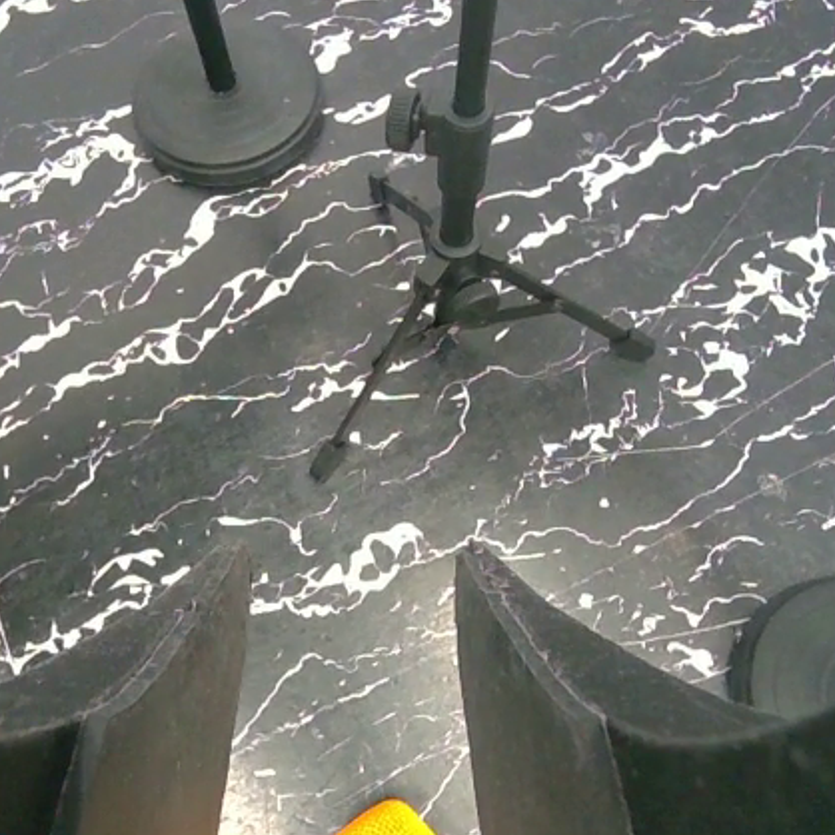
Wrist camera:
Would cropping away the right half of the photo leave the stand seen at (222, 128) in it?
yes
Which side should I shove the stand seen at (222, 128) from, left or right, so it slides out of the frame across the closer side edge?
right
